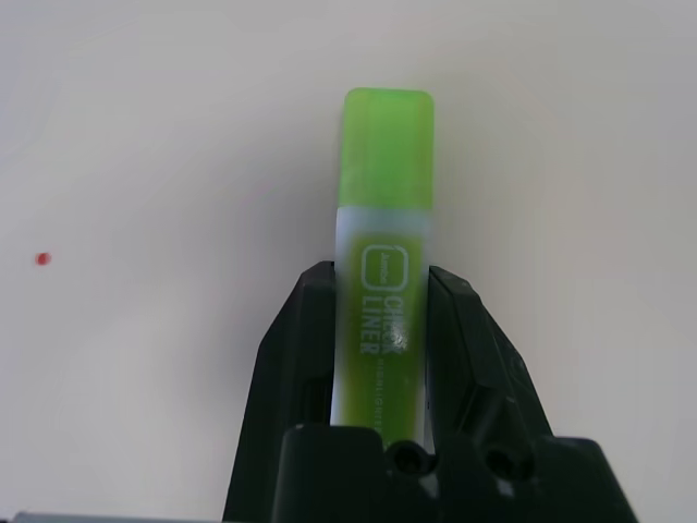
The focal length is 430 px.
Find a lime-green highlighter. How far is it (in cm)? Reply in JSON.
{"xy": [386, 185], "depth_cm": 10.9}
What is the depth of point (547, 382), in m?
0.113
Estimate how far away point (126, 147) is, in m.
0.132
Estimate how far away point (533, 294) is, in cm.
11.5
